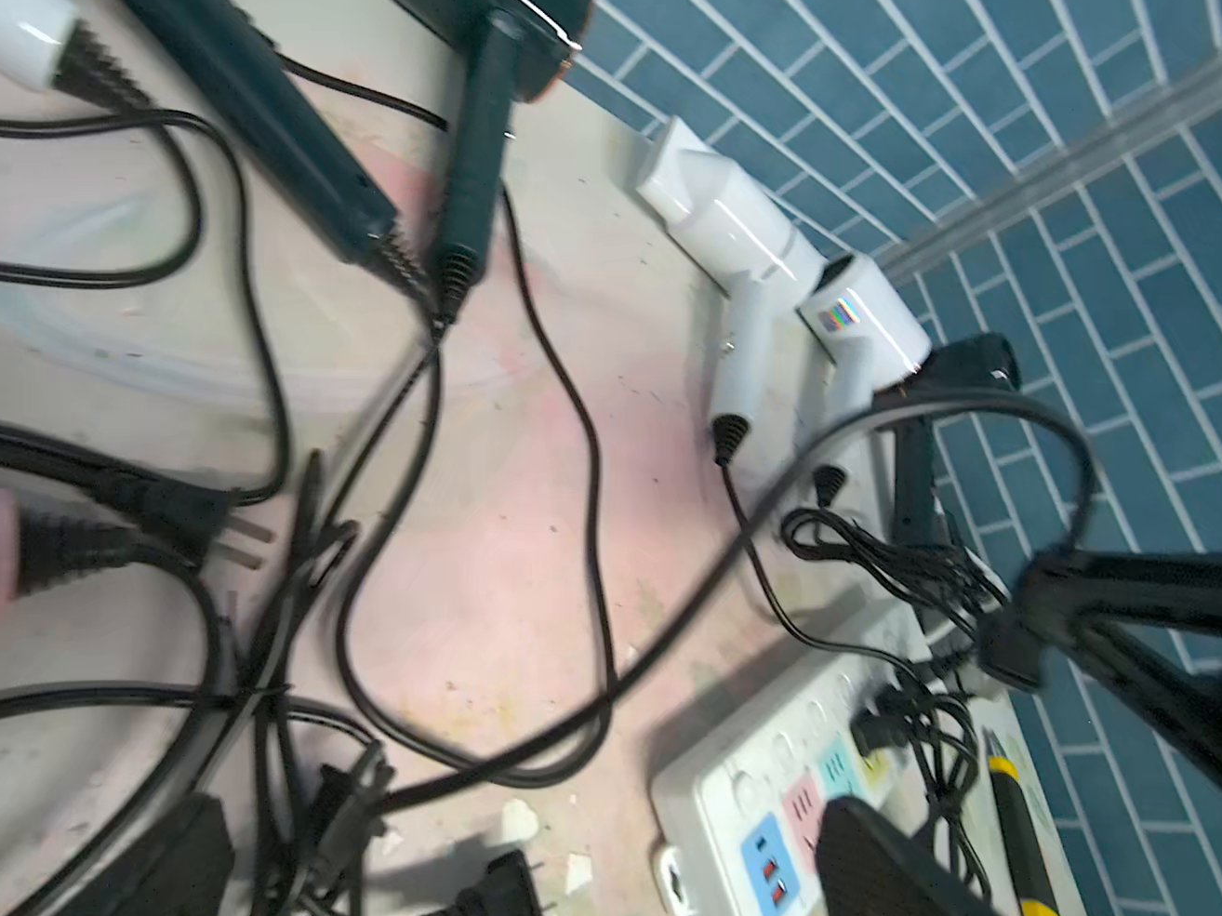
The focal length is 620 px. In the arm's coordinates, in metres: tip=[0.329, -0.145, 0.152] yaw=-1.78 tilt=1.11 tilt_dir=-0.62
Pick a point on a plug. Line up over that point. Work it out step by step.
Plug: pixel (494, 913)
Spot straight below the gripper: (248, 806)
Gap right in the image ≈ 0.081 m
Gap up in the image ≈ -0.030 m
Image right, in the arm's axes = (cos(yaw), sin(yaw)) = (cos(-1.78), sin(-1.78)) = (-0.208, -0.978)
Image up, in the arm's axes = (-sin(yaw), cos(yaw)) = (0.978, -0.208)
Move = gap right × image right + gap up × image up = 0.081 × (-0.208, -0.978) + (-0.030) × (0.978, -0.208) = (-0.046, -0.073) m
New position = tip + move = (0.329, -0.145) + (-0.046, -0.073) = (0.283, -0.218) m
Length of the move = √((-0.046)² + (-0.073)²) = 0.086 m
Lined up before moving (within 0.02 m)? 0.086 ≥ 0.02, so no
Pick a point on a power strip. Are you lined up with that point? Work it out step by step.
Power strip: pixel (742, 797)
Spot straight below the gripper: (248, 806)
Gap right in the image ≈ 0.208 m
Gap up in the image ≈ 0.002 m
Image right, in the arm's axes = (cos(yaw), sin(yaw)) = (cos(-1.78), sin(-1.78)) = (-0.208, -0.978)
Image up, in the arm's axes = (-sin(yaw), cos(yaw)) = (0.978, -0.208)
Move = gap right × image right + gap up × image up = 0.208 × (-0.208, -0.978) + 0.002 × (0.978, -0.208) = (-0.041, -0.204) m
New position = tip + move = (0.329, -0.145) + (-0.041, -0.204) = (0.288, -0.349) m
Length of the move = √((-0.041)² + (-0.204)²) = 0.208 m
Lined up (within 0.02 m)? 0.208 ≥ 0.02, so no
